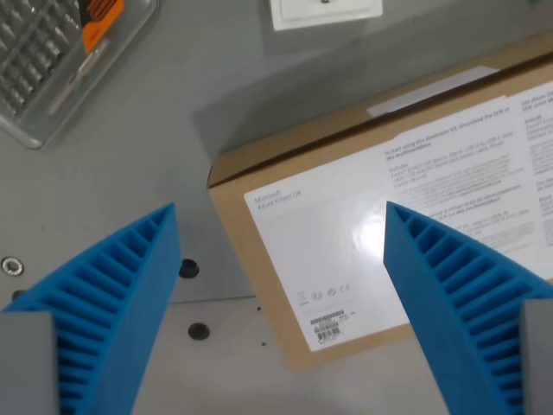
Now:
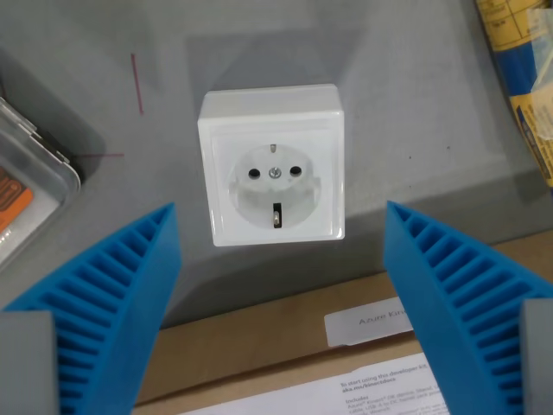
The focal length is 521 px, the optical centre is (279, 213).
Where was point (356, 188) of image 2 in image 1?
out of view
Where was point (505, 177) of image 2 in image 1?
out of view
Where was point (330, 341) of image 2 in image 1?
[374, 115]
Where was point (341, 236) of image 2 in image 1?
[379, 13]
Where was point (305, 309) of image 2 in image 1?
[349, 112]
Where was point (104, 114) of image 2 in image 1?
out of view
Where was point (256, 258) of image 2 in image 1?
[304, 76]
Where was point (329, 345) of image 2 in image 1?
[373, 116]
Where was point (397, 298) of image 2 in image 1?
[428, 87]
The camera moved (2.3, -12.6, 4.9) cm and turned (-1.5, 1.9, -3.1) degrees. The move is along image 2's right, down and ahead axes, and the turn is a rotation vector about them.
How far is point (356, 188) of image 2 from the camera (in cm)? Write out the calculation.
Match in image 1: out of view, so can't triangulate
Depth ≈ 27.9 cm
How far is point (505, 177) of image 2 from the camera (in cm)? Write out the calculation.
Match in image 1: out of view, so can't triangulate
Depth ≈ 27.8 cm
